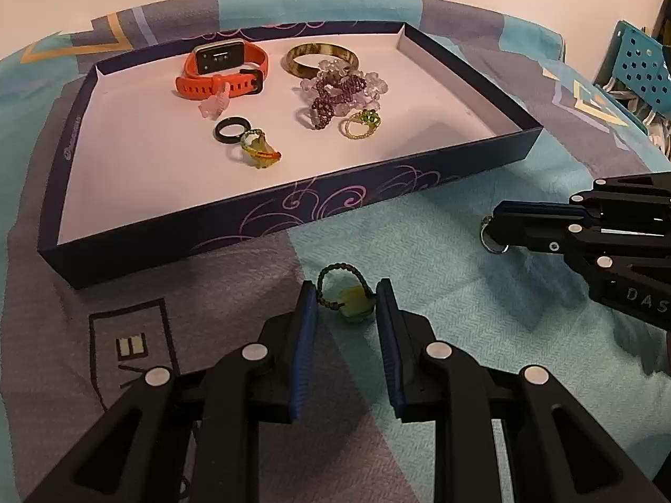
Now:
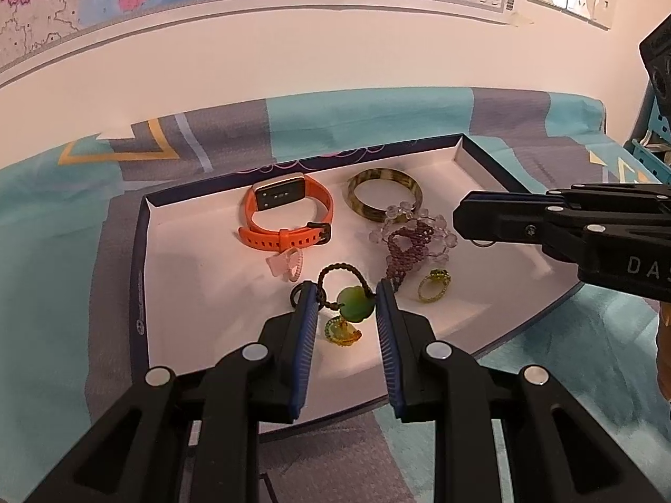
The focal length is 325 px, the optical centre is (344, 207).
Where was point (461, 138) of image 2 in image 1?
[404, 25]
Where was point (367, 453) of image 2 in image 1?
[279, 277]
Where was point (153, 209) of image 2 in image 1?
[100, 76]
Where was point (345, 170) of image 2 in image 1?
[285, 42]
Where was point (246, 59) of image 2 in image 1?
out of view
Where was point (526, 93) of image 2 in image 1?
[479, 10]
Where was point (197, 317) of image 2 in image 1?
[124, 153]
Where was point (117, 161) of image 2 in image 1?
[75, 55]
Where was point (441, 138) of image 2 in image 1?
[383, 24]
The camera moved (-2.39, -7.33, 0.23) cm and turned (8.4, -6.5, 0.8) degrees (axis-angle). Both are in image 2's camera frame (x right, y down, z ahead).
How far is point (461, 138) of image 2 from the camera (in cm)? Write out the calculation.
In image 1: (404, 25)
Lens distortion: too large to triangulate
Depth by eye ≈ 30.4 cm
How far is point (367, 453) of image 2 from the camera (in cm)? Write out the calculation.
In image 1: (279, 277)
Lens distortion: too large to triangulate
Depth by eye ≈ 12.8 cm
